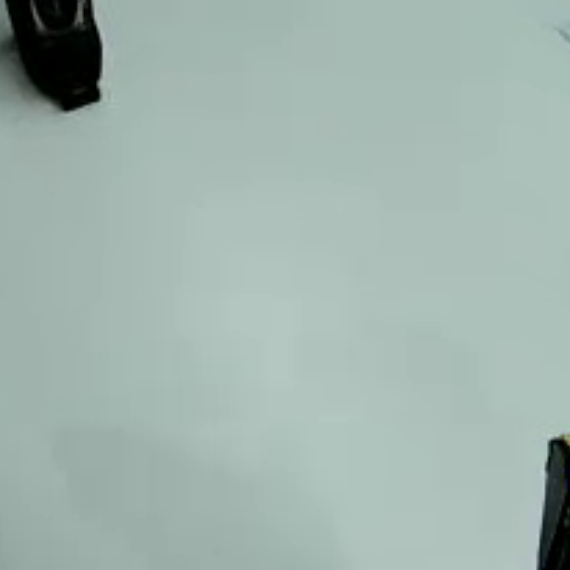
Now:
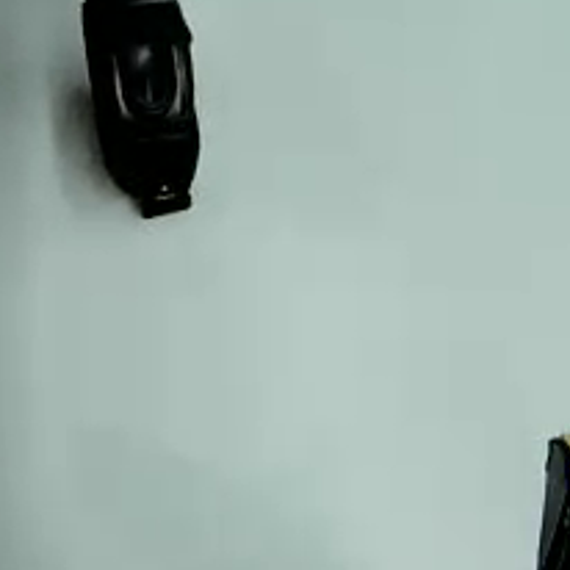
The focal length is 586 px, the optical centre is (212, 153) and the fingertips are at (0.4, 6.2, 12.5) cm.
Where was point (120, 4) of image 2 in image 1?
out of view
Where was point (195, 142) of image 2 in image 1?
[98, 44]
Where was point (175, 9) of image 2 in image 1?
out of view
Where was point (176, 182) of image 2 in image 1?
[86, 78]
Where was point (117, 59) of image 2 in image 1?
out of view
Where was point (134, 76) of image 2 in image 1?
out of view
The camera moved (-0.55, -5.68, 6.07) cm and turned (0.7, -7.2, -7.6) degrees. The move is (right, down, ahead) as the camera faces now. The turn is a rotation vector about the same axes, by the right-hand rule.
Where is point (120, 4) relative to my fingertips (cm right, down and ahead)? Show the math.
In image 1: out of view, so can't triangulate
Estimated depth ≈ 26.5 cm
Right of the camera ≈ -4.3 cm
Down from the camera ≈ -7.0 cm
From the fingertips = (right, down, depth) - fingertips = (-4.3, -7.0, 26.5) - (0.4, 6.2, 12.5) = (-4.7, -13.2, 14.0) cm
Would the fingertips close on that exact spot? no
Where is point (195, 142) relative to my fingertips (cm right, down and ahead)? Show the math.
In image 1: (98, 44)
Lens distortion: small
Without the rotation = (98, 44) rotated by (-0.7, 7.2, 7.6) degrees = (188, 44)
Parallax in y = 44 - 142 = -98 px
Pixels from centre = 44 - 153 = -109 px
Depth = (focal length × move down - pixels from centre × move ahead) / parallax = (586 × (-5.68) - (-109) × 6.07) / (-98) = (-3328.48 - (-661.63)) / (-98) = -2666.85 / (-98) = 27.2 cm
Right of the camera = (x - centre x) × depth / focal length = (195 - 212) × 27.2 / 586 = -0.8 cm
Down from the camera = (y - centre y) × depth / focal length = (142 - 153) × 27.2 / 586 = -0.5 cm
From the fingertips = (right, down, depth) - fingertips = (-0.8, -0.5, 27.2) - (0.4, 6.2, 12.5) = (-1.2, -6.7, 14.7) cm
Would the fingertips close on that exact spot? no
